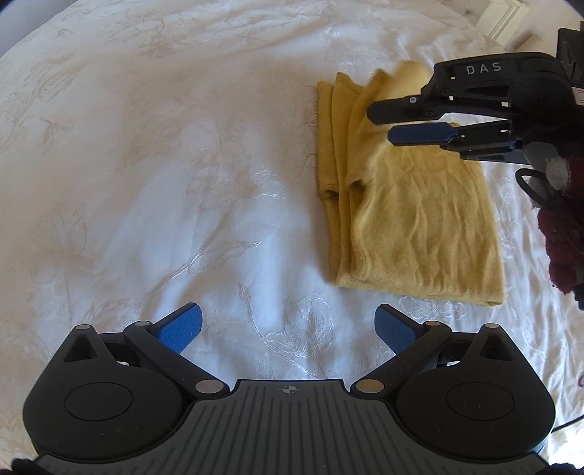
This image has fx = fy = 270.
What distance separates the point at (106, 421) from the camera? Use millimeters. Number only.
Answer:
40
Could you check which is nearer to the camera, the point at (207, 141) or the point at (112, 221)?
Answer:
point at (112, 221)
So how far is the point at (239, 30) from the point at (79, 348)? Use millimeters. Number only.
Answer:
403
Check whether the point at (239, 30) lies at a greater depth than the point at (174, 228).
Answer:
yep
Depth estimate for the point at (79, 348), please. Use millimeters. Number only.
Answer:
70
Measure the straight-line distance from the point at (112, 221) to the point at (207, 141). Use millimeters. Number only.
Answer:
102
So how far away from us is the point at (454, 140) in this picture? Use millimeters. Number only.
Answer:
153
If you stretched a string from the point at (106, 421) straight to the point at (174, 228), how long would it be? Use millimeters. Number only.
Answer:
155
